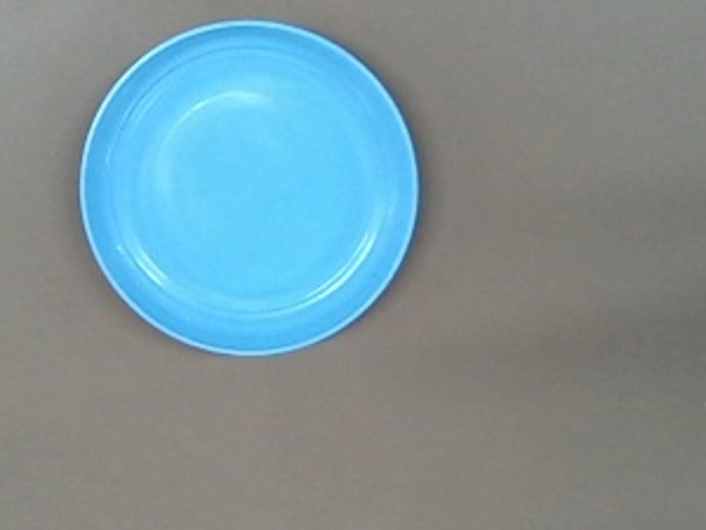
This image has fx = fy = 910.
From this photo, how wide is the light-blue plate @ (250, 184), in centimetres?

20.0cm

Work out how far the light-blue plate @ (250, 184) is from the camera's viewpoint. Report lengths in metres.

0.551m

